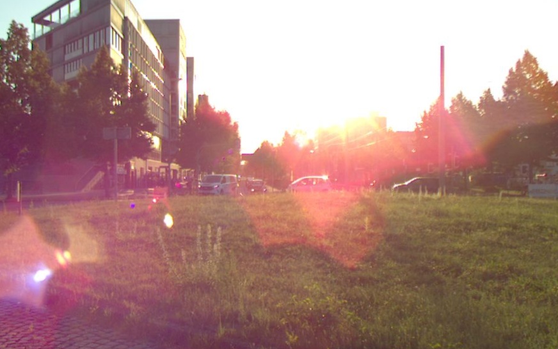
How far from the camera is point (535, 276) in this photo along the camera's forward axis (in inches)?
287

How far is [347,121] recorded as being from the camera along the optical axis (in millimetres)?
58431

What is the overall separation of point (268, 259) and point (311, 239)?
5.89ft

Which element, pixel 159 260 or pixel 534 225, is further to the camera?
pixel 534 225

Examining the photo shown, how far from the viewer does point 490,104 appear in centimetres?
7273

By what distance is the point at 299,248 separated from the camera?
32.5ft

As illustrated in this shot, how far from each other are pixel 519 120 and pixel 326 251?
6614 centimetres

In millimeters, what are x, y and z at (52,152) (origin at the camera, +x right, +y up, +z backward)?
(-17152, 1575, -46622)

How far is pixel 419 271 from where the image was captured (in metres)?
7.73

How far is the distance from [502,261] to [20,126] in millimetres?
42462

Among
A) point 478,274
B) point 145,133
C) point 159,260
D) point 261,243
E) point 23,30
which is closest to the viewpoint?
point 478,274

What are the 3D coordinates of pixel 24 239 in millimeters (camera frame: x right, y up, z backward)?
(-4671, -1155, -11257)

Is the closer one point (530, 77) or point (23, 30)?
point (23, 30)

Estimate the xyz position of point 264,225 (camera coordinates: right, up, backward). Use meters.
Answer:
(-0.33, -1.03, -13.37)

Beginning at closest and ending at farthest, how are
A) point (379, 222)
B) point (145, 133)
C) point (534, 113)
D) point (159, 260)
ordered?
point (159, 260) → point (379, 222) → point (145, 133) → point (534, 113)

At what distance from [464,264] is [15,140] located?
138 feet

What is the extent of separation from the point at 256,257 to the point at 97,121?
44.6 metres

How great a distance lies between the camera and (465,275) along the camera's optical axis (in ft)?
25.3

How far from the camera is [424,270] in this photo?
7830 mm

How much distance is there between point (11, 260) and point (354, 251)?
16.2 feet

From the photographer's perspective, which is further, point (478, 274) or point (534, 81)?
point (534, 81)

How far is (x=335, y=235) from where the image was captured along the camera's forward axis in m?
11.7

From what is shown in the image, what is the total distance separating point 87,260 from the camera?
8635 mm
